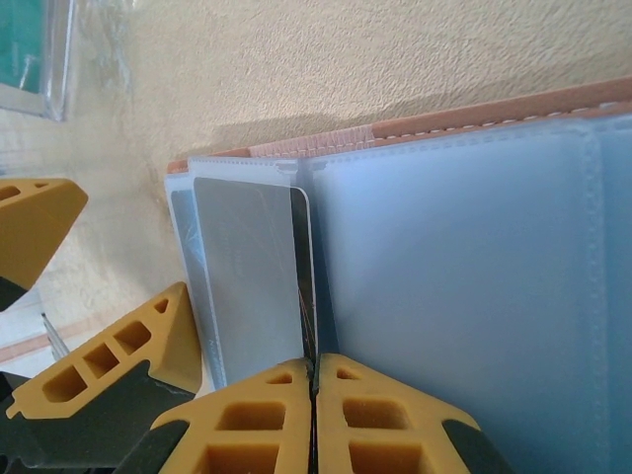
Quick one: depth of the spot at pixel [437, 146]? 68 millimetres
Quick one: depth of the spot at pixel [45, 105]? 258 millimetres
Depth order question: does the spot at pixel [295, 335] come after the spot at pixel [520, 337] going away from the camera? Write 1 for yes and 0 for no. 1
